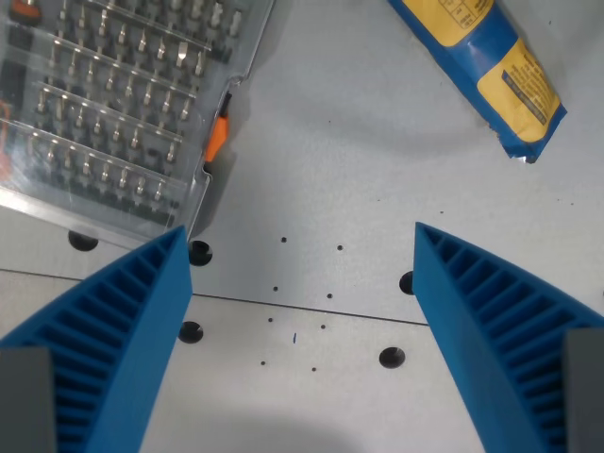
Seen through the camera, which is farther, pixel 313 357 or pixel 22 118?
pixel 313 357

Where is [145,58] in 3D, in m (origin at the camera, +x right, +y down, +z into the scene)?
(-0.082, -0.089, 0.294)

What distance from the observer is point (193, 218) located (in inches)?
13.31

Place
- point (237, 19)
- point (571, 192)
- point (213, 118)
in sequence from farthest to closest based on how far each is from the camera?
1. point (571, 192)
2. point (213, 118)
3. point (237, 19)

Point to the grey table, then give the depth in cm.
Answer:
[359, 170], 34.1 cm

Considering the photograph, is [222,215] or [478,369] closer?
[478,369]

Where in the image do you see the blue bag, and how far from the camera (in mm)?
(491, 71), 290 mm

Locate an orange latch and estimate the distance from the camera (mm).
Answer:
[215, 139], 313 mm

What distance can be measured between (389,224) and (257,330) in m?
0.116

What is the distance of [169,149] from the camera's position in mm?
316

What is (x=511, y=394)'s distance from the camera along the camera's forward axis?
0.101 metres

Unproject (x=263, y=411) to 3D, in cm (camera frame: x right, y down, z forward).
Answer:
(-3.0, 13.0, 41.8)

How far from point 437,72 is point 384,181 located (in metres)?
0.069

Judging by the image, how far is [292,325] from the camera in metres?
0.387

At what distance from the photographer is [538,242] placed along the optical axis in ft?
1.187

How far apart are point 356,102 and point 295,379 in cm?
20.0

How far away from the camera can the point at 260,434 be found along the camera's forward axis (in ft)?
1.405

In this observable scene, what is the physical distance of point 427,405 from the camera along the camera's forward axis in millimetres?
417

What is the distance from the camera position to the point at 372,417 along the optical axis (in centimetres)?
42.2
